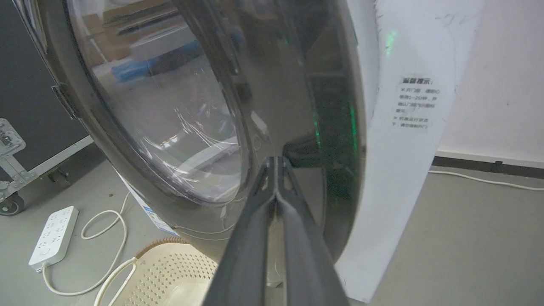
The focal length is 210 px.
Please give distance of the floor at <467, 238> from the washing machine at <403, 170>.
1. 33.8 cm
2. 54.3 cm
2
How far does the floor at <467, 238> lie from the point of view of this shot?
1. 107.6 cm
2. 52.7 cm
2
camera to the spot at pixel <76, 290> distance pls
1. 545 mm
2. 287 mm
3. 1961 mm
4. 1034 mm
1
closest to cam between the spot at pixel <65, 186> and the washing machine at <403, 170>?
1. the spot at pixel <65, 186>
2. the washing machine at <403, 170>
2
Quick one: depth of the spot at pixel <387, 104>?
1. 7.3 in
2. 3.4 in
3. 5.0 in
1
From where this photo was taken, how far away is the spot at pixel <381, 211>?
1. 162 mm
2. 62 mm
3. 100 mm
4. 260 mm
4
